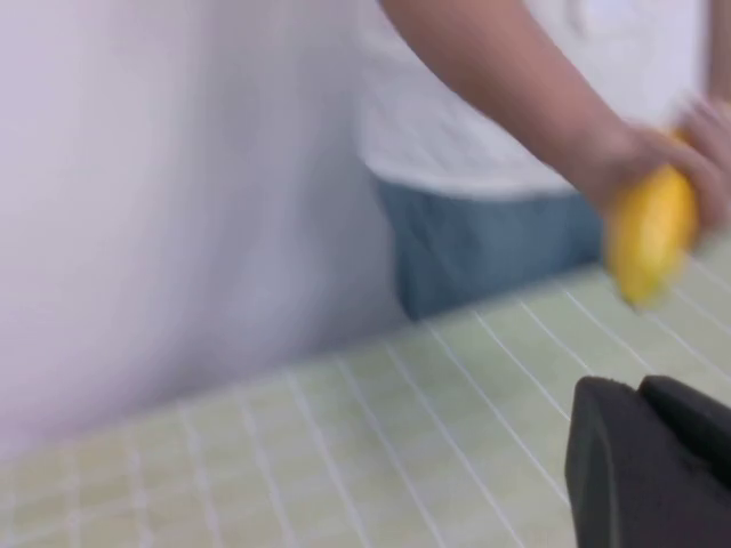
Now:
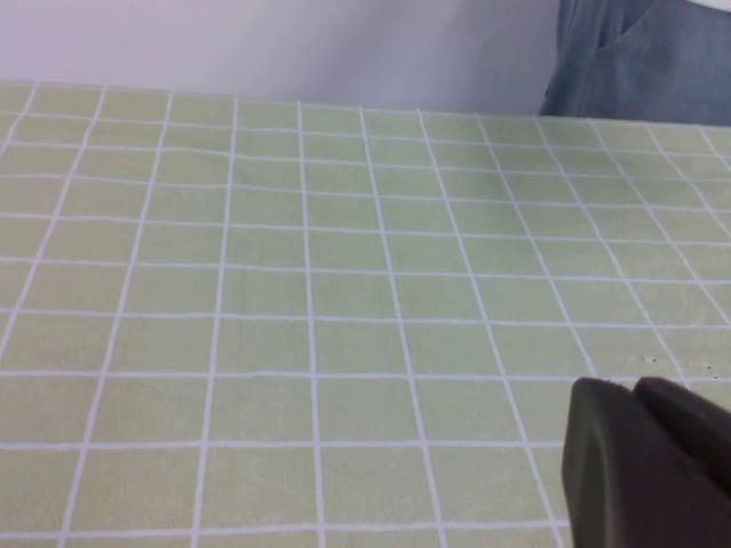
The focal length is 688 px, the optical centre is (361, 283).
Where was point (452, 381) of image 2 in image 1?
out of view
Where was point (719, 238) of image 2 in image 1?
hidden
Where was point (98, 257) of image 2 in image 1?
out of view
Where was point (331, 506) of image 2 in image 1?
out of view
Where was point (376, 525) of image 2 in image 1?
out of view
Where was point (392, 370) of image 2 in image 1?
out of view
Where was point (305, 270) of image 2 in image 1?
out of view
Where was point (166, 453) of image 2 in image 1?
out of view
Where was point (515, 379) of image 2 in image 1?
out of view
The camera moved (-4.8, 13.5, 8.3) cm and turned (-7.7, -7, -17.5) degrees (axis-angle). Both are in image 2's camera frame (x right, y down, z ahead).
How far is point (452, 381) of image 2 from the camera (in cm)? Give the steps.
Same point in image 1: out of view, so can't triangulate
Estimated depth ~ 35.4 cm
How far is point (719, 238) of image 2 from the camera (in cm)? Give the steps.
Same point in image 1: hidden, so can't triangulate
Estimated depth ~ 47.3 cm
